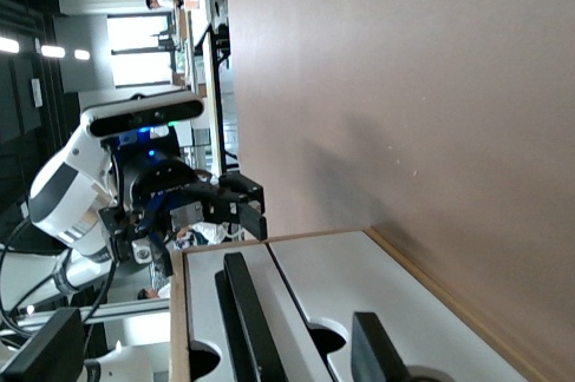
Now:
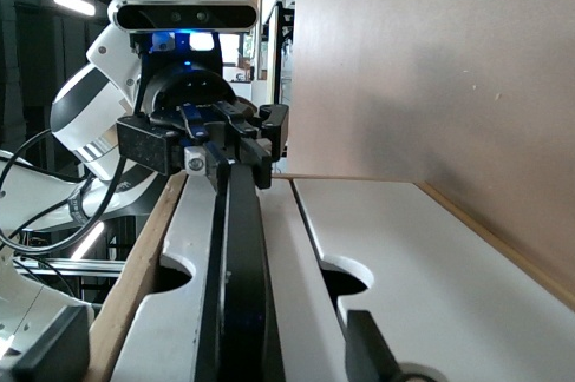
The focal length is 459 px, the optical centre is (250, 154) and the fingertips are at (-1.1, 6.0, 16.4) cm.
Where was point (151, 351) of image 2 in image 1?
out of view
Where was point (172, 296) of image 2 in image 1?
[213, 377]
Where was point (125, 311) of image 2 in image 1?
out of view
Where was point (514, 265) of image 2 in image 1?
[441, 303]
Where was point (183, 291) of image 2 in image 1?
[219, 371]
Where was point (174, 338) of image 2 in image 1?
out of view
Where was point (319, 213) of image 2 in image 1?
[296, 275]
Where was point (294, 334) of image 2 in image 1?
out of view
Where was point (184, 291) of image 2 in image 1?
[219, 371]
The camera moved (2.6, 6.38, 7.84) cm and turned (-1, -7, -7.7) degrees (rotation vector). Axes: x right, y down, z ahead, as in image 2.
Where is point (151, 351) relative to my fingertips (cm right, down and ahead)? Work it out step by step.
In image 1: out of view, so can't triangulate
Depth by eye: about 15.0 cm
Right of the camera = (x - centre x) * depth / focal length = (151 - 250) * 15.0 / 459 = -3.2 cm
Down from the camera = (y - centre y) * depth / focal length = (351 - 154) * 15.0 / 459 = 6.4 cm
From the fingertips = (right, down, depth) - fingertips = (-3.2, 6.4, 15.0) - (-1.1, 6.0, 16.4) = (-2.1, 0.4, -1.4) cm
Would closing now pinch that exact spot? maybe
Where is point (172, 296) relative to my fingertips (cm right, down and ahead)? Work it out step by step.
In image 1: (213, 377)
Lens distortion: small
With the camera's turn undone = (213, 377) rotated by (1, 7, 7.7) degrees = (240, 363)
Shift in x = 240 - 172 = 68 px
Pixels from centre = 240 - 250 = -10 px
Depth = (focal length * move right - pixels from centre * move ahead) / shift = (459 * 2.6 - (-10) * 7.84) / 68 = (1193.4 - (-78.4)) / 68 = 1271.8 / 68 = 18.7 cm
Right of the camera = (x - centre x) * depth / focal length = (172 - 250) * 18.7 / 459 = -3.2 cm
Down from the camera = (y - centre y) * depth / focal length = (296 - 154) * 18.7 / 459 = 5.8 cm
From the fingertips = (right, down, depth) - fingertips = (-3.2, 5.8, 18.7) - (-1.1, 6.0, 16.4) = (-2.1, -0.2, 2.3) cm
Would closing now pinch that exact spot? no
